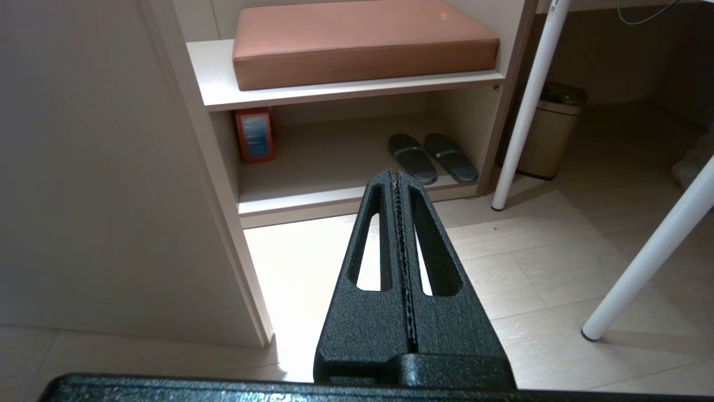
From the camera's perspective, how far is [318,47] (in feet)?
2.933

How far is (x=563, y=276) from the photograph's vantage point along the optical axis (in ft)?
3.297

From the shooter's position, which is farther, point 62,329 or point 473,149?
point 473,149

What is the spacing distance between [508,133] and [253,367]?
1083mm

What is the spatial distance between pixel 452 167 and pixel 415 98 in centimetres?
41.0

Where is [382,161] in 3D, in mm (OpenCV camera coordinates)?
(82, -147, 1287)

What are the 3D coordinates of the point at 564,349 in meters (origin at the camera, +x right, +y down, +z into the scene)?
(0.488, 0.349, 0.851)

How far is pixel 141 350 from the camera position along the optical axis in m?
0.849

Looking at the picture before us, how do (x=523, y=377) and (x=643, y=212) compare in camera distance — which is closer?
(x=523, y=377)

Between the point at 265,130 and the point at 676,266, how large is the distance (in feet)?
4.293

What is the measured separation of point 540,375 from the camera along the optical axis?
31.90 inches

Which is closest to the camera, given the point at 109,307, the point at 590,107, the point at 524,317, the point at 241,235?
the point at 241,235

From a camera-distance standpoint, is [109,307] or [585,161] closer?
[109,307]

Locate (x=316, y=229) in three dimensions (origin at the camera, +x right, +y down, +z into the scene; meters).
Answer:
(-0.132, 0.083, 1.118)

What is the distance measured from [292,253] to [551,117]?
950 mm

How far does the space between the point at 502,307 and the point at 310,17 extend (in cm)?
98.5

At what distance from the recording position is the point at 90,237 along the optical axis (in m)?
0.627

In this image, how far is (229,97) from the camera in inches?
35.69

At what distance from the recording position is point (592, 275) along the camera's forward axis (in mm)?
1002

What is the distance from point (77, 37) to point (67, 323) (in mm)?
750

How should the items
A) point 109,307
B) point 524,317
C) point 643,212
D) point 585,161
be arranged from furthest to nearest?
1. point 585,161
2. point 643,212
3. point 524,317
4. point 109,307

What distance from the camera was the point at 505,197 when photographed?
1.172 meters

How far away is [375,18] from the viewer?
3.466 ft
